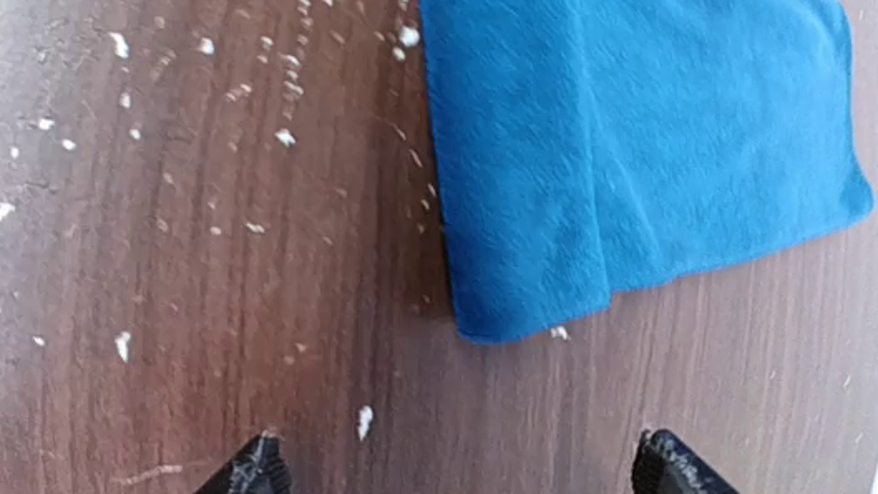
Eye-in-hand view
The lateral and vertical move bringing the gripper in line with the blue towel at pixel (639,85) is 61 millimetres right and 39 millimetres up.
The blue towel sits 183 millimetres from the camera.
